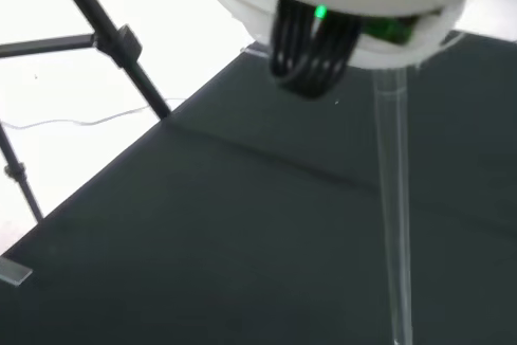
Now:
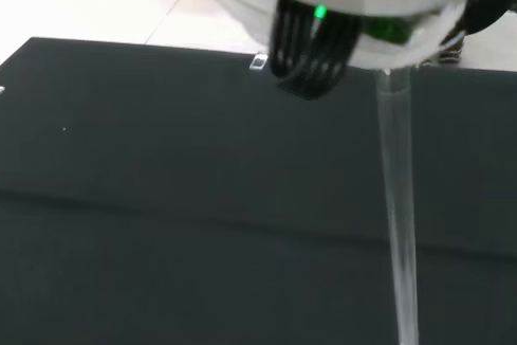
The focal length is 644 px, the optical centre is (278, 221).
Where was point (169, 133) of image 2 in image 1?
[446, 124]
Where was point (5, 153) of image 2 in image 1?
[279, 120]
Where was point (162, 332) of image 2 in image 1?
[446, 344]
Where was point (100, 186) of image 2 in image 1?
[375, 170]
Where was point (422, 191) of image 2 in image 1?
out of view
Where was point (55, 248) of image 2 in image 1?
[330, 227]
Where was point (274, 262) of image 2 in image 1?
out of view
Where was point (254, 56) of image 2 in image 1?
out of view
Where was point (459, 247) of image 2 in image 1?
out of view
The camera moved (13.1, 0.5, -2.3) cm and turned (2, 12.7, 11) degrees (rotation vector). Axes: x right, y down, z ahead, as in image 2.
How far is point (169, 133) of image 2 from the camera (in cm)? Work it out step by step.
In image 1: (446, 124)
Lens distortion: small
Corrected for the turn = (446, 124) rotated by (-2, -12.7, -11) degrees = (281, 134)
Shift in x = 281 - 169 = 112 px
Pixels from centre = 281 - 278 = 3 px
Depth = (focal length * move right - pixels from centre * move ahead) / shift = (644 * 13.1 - 3 * (-2.3)) / 112 = (8436.4 - (-6.9)) / 112 = 8443.3 / 112 = 75.4 cm
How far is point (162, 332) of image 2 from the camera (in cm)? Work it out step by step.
In image 1: (446, 344)
Lens distortion: small
Corrected for the turn = (446, 344) rotated by (-2, -12.7, -11) degrees = (323, 343)
Shift in x = 323 - 162 = 161 px
Pixels from centre = 323 - 278 = 45 px
Depth = (focal length * move right - pixels from centre * move ahead) / shift = (644 * 13.1 - 45 * (-2.3)) / 161 = (8436.4 - (-103.5)) / 161 = 8539.9 / 161 = 53.0 cm
